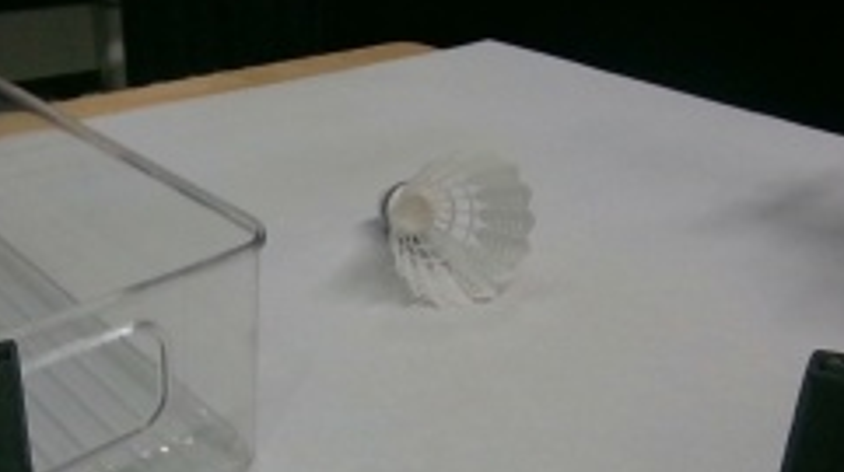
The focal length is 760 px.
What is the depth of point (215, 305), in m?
0.184
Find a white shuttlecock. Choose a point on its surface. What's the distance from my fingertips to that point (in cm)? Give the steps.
Where the fingertips would meet: pixel (397, 397), depth ≈ 11.4 cm
White shuttlecock: pixel (460, 218), depth ≈ 32.3 cm
Ahead = object depth - fingertip depth = 32.3 - 11.4 = 20.9 cm
Right of the fingertips ≈ 4.4 cm
Down from the fingertips ≈ -6.2 cm
Total distance = √(ahead² + right² + down²) = √(20.9² + 4.4² + (-6.2)²) = 22.2 cm
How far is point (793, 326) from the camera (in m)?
0.323
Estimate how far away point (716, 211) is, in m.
0.419
